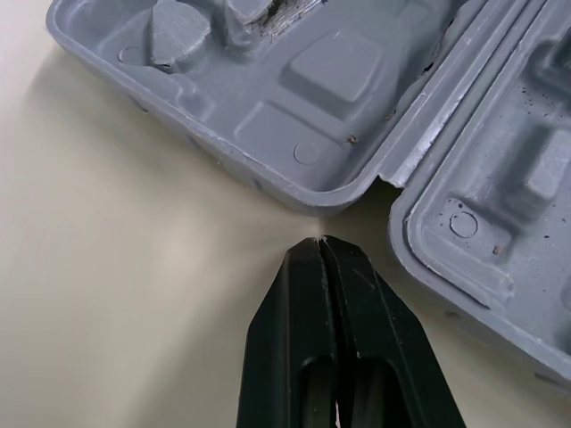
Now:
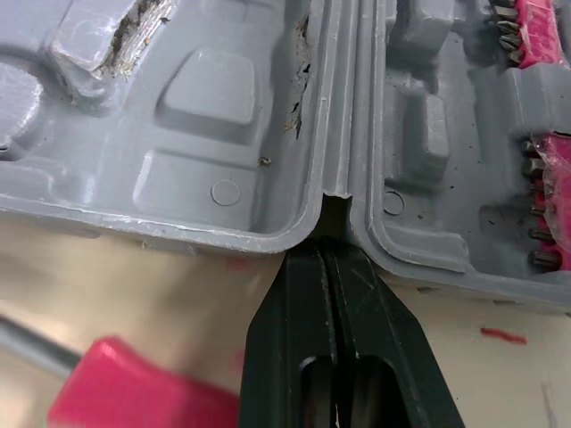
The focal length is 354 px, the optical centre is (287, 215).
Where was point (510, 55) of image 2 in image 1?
out of view
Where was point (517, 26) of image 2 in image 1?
out of view
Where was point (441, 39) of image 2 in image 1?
out of view
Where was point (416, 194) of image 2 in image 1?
moved
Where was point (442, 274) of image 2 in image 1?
moved
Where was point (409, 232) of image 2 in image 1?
moved
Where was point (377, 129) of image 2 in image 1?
moved
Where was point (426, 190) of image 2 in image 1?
moved
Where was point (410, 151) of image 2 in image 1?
moved
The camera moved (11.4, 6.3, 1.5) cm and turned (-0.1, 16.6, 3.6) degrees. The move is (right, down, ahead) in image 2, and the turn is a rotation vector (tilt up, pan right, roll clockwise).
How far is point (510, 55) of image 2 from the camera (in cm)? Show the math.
In image 1: out of view, so can't triangulate
Depth: about 13.2 cm
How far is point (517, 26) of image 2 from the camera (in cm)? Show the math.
In image 1: out of view, so can't triangulate
Depth: about 13.6 cm
